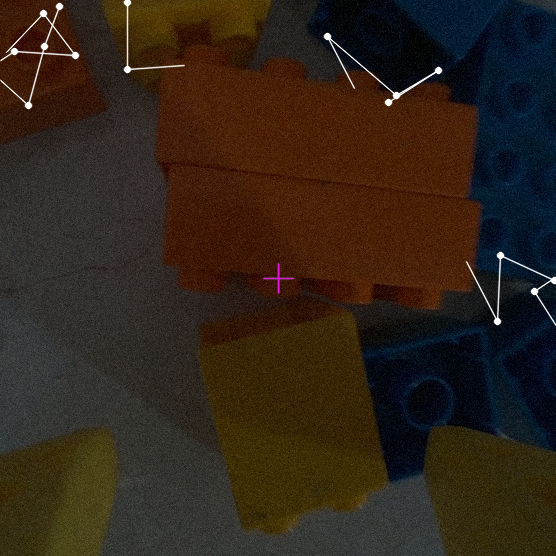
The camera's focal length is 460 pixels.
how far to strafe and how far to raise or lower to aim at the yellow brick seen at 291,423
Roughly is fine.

4 millimetres to the right, then 8 millimetres up

